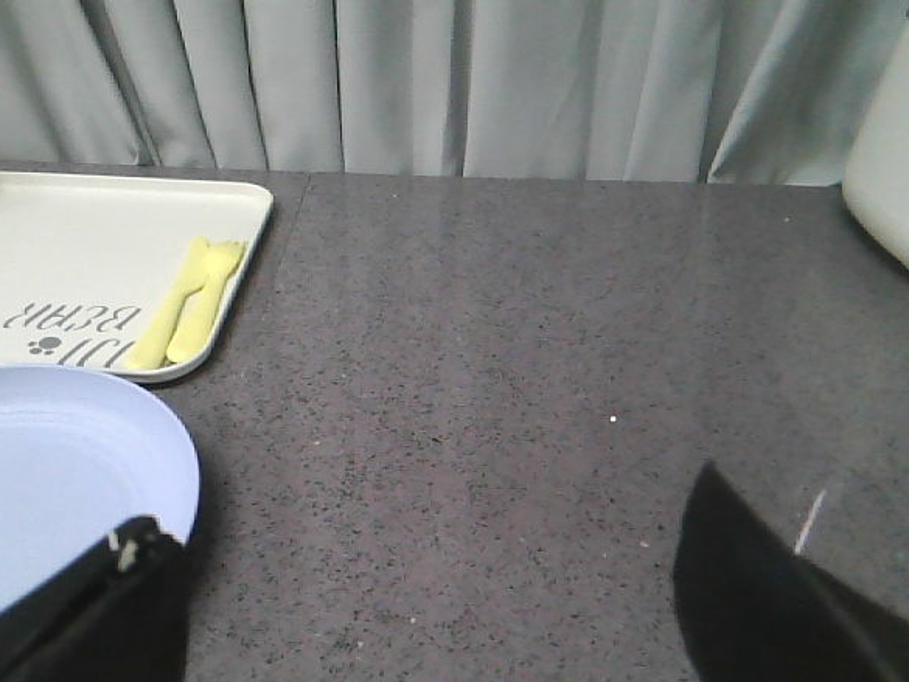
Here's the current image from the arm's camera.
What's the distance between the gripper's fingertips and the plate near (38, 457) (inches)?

My estimate: 14.1 in.

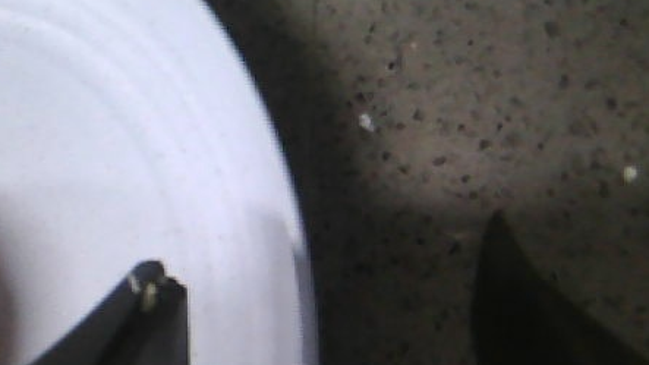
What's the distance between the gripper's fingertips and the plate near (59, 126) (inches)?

My estimate: 3.7 in.

